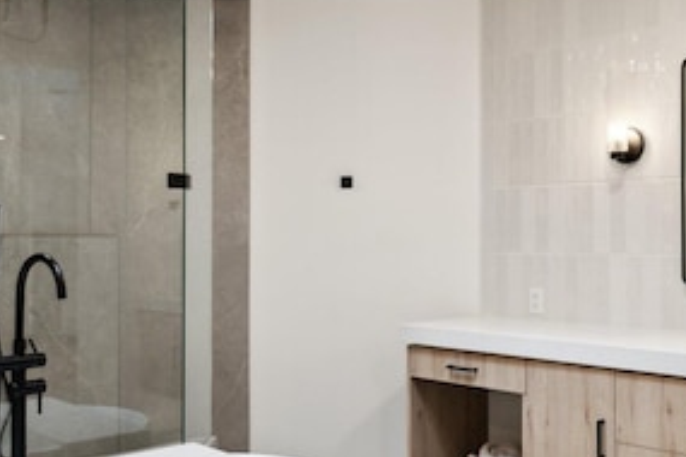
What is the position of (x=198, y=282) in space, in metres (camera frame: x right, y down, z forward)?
(-0.63, 0.24, 3.68)

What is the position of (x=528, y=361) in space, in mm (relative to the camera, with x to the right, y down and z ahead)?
(739, 530, 3263)

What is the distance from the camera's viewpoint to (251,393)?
4179 mm

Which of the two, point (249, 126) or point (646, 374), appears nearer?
point (646, 374)

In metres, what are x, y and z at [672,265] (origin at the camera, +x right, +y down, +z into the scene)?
(1.39, 0.16, 3.42)

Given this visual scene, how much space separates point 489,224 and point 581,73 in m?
0.87

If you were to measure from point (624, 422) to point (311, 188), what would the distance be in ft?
6.37

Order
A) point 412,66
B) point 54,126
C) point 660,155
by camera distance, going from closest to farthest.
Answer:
point 54,126
point 660,155
point 412,66

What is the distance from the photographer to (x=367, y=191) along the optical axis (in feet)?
13.8

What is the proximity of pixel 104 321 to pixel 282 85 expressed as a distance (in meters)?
1.75

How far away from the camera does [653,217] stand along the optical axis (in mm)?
3500

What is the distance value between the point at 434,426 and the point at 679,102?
5.83 feet

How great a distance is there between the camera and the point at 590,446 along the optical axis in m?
3.05

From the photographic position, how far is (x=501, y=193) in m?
4.08

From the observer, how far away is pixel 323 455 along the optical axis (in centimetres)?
416

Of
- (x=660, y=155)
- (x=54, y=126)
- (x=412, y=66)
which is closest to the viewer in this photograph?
(x=54, y=126)

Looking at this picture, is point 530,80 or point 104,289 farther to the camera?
point 530,80

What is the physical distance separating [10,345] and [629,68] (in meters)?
2.71

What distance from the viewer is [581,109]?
12.3 feet

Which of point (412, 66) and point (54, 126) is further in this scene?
point (412, 66)

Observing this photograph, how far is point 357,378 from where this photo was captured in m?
4.17

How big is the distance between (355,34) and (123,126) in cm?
163

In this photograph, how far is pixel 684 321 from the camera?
3.38 meters
